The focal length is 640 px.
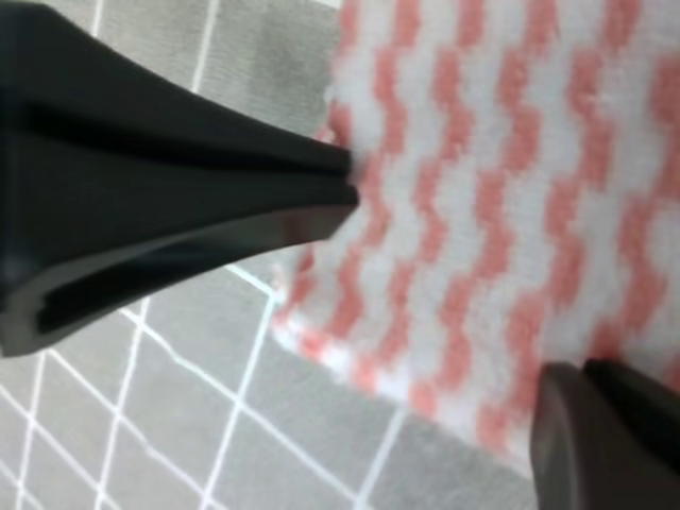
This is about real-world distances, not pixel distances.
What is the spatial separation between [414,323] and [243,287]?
0.065m

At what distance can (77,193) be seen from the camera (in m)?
0.091

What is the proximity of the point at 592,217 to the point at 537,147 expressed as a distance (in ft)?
0.057

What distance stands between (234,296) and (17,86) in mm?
109

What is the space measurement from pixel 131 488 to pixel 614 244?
192 millimetres

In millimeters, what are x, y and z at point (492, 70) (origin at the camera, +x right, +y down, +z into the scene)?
(33, -41, 131)

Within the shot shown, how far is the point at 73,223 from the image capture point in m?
0.089

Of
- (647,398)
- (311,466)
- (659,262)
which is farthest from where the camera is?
(311,466)

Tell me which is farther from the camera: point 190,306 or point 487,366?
point 190,306

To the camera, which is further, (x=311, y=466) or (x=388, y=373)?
(x=311, y=466)

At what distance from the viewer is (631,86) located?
11.7 cm

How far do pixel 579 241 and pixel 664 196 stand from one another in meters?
0.016

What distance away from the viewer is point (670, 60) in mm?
113

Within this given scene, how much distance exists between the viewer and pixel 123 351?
22.6 centimetres

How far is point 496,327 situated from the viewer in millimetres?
132

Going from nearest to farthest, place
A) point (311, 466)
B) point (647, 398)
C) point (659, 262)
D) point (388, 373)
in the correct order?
point (647, 398)
point (659, 262)
point (388, 373)
point (311, 466)

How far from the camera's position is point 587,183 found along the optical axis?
12.3cm

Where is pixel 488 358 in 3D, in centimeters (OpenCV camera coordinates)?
(3.3, 1.7, 13.3)

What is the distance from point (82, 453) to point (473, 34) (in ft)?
0.688

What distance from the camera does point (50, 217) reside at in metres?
0.087

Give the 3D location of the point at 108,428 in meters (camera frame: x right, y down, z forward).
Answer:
(-0.081, 0.057, 0.239)

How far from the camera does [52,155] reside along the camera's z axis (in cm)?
9.1
